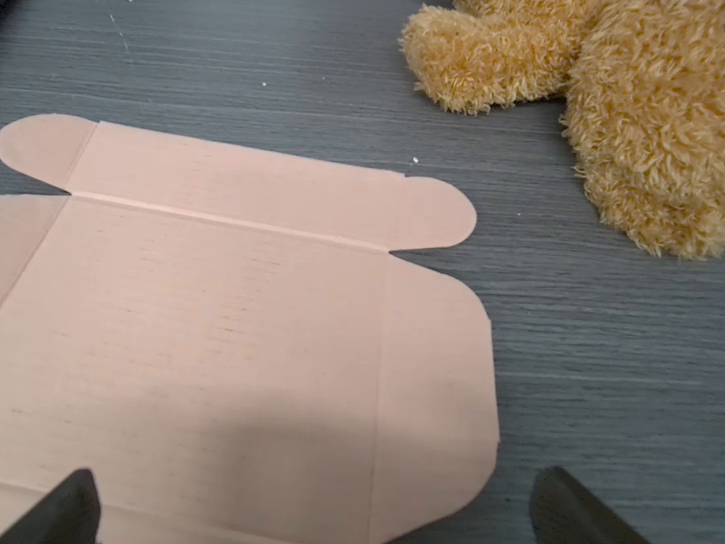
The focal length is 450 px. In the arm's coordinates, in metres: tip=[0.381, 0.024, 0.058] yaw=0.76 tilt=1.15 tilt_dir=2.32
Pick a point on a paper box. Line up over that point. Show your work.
Paper box: at (182, 329)
Going straight down, the gripper lands at: (308, 526)
Offset right in the image ~ -0.046 m
Offset up in the image ~ 0.056 m
Image right, in the arm's axes = (cos(yaw), sin(yaw)) = (cos(0.76), sin(0.76)) = (0.725, 0.689)
Image up, in the arm's axes = (-sin(yaw), cos(yaw)) = (-0.689, 0.725)
Move = offset right * image right + offset up * image up = -0.046 * (0.725, 0.689) + 0.056 * (-0.689, 0.725) = (-0.072, 0.009) m
Target = tip + move = (0.381, 0.024) + (-0.072, 0.009) = (0.309, 0.033) m
Length of the move = sqrt((-0.072)**2 + 0.009**2) = 0.073 m
Lined up before the move (within 0.02 m)? 0.073 >= 0.02, so no
